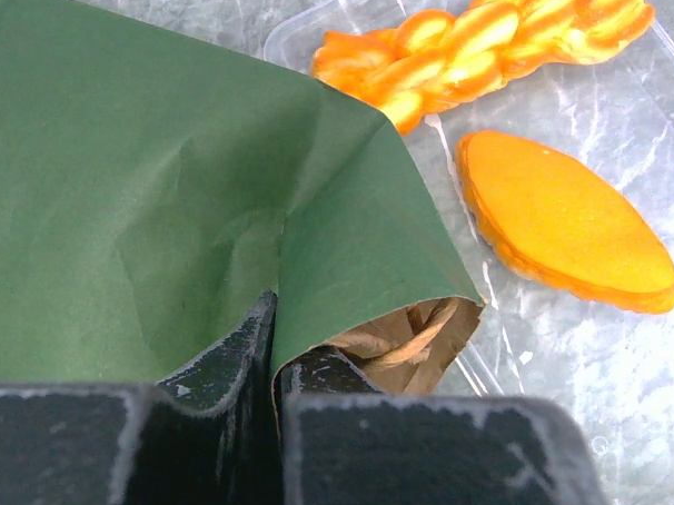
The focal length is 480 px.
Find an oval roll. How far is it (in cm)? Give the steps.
Position in the image: (561, 221)
Edges: (543, 283), (589, 170)
Size in the image = sqrt((589 - 543)^2 + (283 - 170)^2) = 122 px
Real size ≈ 6.8 cm
Depth = focal length * real size / size in the image = 480 * 6.8 / 122 = 26.8 cm
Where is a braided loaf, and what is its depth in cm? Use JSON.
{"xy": [488, 38], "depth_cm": 28.9}
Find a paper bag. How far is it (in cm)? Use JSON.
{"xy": [55, 177], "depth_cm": 24.5}
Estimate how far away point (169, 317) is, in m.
0.225
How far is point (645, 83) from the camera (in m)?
0.332
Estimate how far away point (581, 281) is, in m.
0.245
